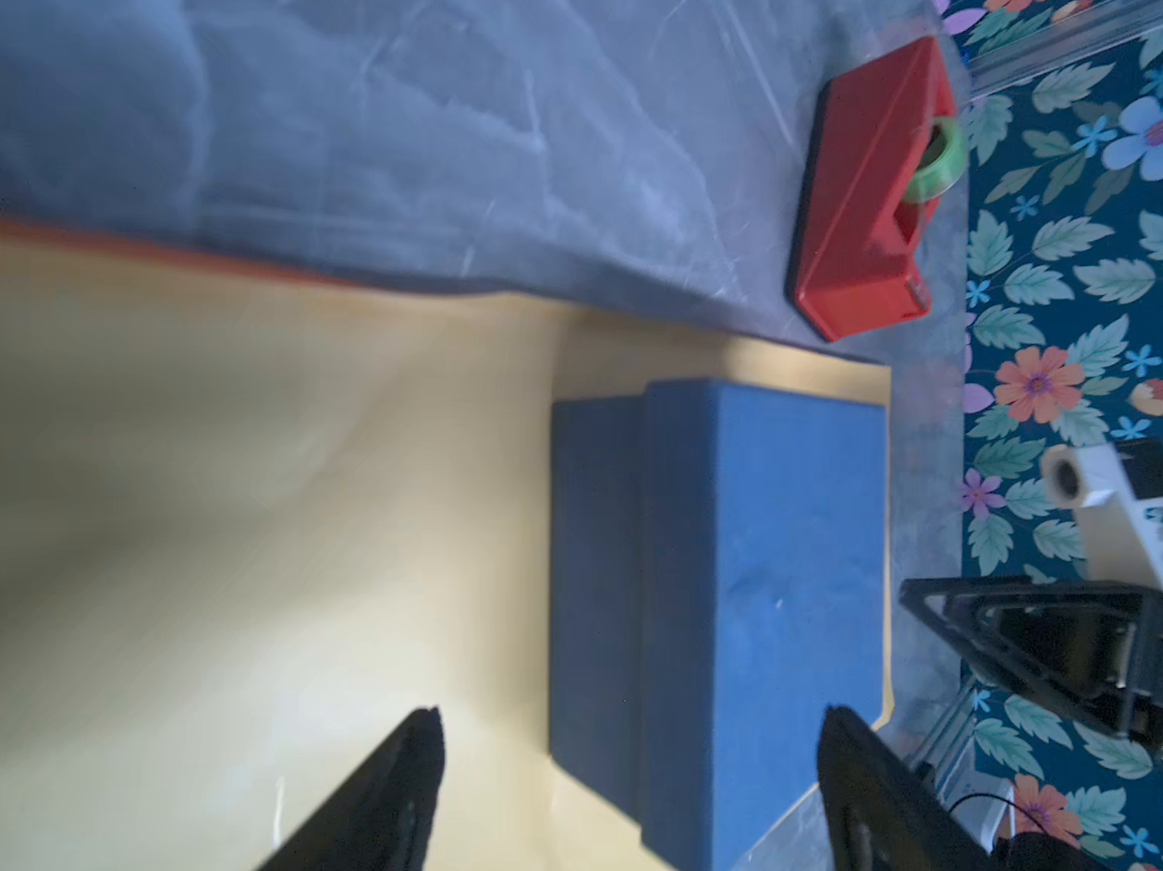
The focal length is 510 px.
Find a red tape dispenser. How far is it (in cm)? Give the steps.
Position in the image: (891, 141)
Endpoints: (811, 177), (938, 198)
Span in pixels = sqrt((938 - 811)^2 + (198 - 177)^2) = 129 px
True span: about 7.6 cm
Distance = focal length * true span / span in pixels = 510 * 7.6 / 129 = 30.0 cm
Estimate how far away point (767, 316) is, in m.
0.290
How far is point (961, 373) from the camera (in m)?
0.606
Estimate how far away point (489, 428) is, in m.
0.167
